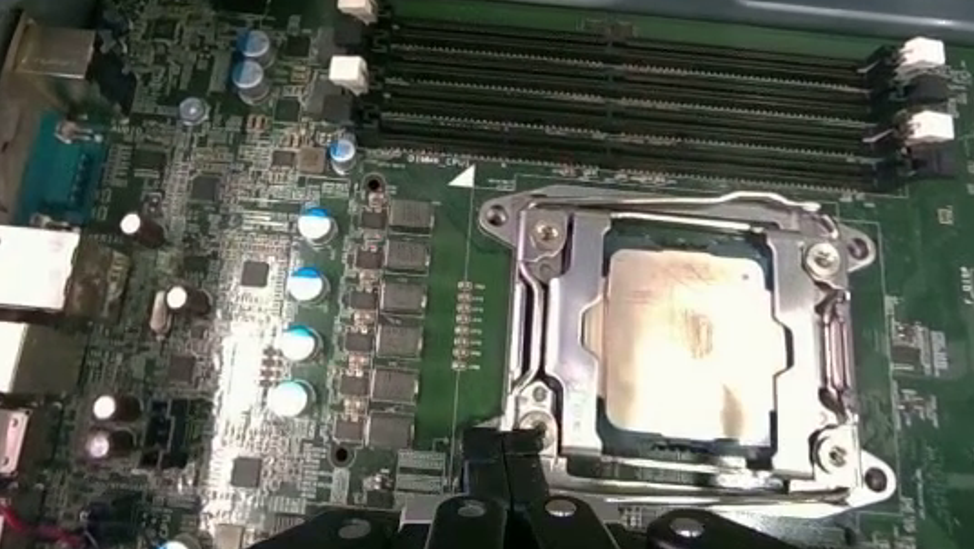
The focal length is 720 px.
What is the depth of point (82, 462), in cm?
16.3
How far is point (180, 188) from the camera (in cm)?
18.4
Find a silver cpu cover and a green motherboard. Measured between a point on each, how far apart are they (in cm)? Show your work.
Silver cpu cover: at (682, 340), depth ≈ 17.0 cm
Green motherboard: at (949, 299), depth ≈ 18.3 cm
Difference in the image plane ≈ 7.4 cm
Depth difference = 18.3 - 17.0 = 1.3 cm
Total distance = √(difference in the image plane² + depth difference²) = √(7.4² + 1.3²) = 7.5 cm
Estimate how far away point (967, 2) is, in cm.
19.0
